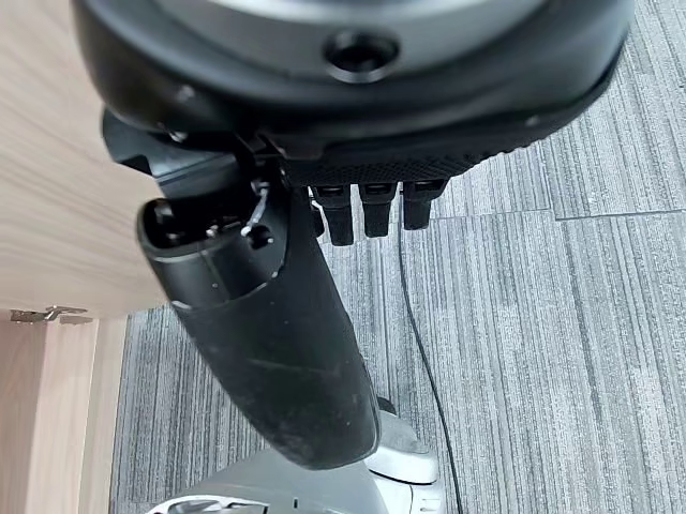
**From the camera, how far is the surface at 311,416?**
Depth: 96 millimeters.

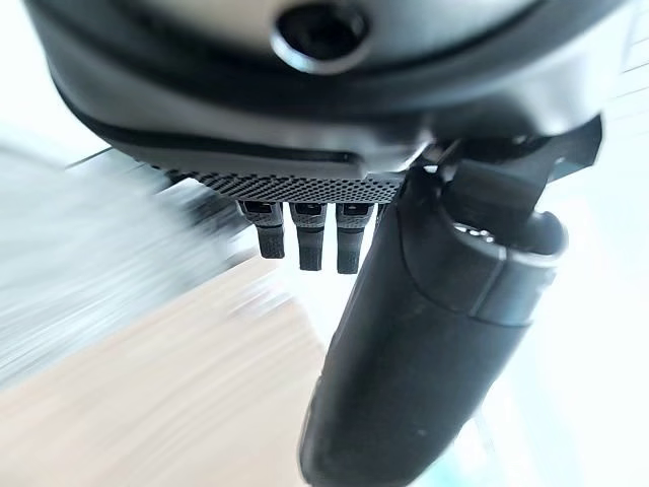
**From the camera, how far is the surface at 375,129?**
Depth: 49 millimeters.

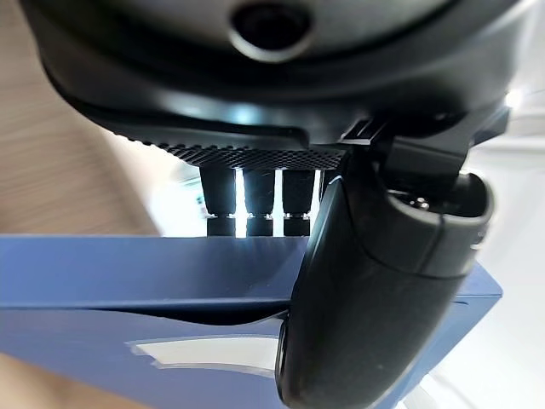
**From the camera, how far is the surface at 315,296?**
Depth: 68 millimeters.

